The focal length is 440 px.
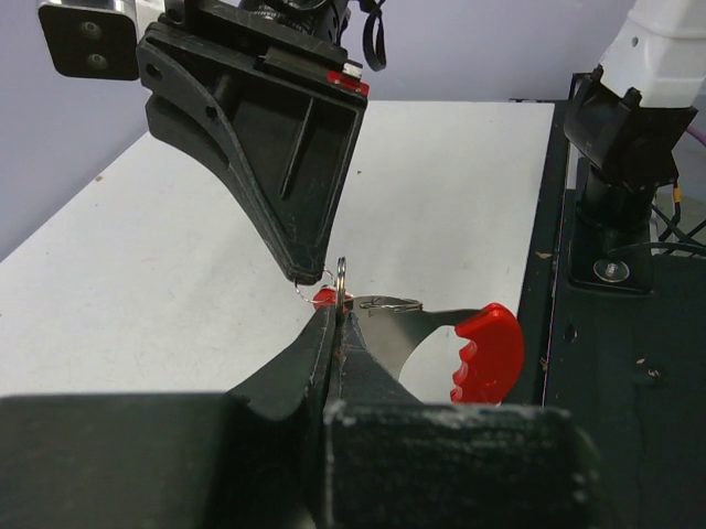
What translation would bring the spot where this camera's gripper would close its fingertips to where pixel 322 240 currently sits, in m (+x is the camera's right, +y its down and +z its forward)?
(-0.007, -0.029, 0.034)

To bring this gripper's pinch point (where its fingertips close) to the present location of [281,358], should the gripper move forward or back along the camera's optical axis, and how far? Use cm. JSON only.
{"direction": "back", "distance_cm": 5.1}

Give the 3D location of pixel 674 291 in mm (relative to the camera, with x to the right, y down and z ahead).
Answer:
(291, 20, 385)

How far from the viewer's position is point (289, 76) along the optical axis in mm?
188

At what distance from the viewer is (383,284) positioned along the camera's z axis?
0.458 meters

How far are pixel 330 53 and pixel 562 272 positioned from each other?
0.334 m

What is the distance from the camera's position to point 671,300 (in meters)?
0.380

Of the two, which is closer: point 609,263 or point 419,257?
point 609,263

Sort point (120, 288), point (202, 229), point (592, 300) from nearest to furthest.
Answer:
point (592, 300) → point (120, 288) → point (202, 229)

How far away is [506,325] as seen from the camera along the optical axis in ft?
0.492

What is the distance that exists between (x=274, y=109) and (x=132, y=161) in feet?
2.182

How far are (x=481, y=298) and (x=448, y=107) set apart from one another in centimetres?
36.9

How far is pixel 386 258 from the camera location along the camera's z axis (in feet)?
1.580

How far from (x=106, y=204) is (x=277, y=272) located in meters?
0.362

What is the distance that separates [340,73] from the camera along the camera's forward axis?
0.193 metres

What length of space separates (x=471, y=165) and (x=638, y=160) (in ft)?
0.737

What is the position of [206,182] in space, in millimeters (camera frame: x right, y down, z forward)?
(-219, -133, 659)

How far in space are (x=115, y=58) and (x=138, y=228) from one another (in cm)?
43.6

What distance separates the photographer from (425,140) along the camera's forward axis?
0.618 metres

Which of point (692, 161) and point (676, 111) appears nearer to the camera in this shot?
point (676, 111)

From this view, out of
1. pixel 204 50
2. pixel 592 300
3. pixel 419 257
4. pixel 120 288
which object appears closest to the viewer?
pixel 204 50

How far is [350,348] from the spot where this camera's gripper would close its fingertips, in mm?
45

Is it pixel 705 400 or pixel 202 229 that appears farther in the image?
pixel 202 229

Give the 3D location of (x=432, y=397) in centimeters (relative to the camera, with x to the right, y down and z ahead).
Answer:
(6.9, 10.8, 36.6)

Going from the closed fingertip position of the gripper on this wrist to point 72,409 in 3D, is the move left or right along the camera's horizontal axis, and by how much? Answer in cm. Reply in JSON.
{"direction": "left", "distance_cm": 1.7}

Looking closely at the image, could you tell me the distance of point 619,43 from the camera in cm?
33.8

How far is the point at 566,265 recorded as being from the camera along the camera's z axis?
1.409ft
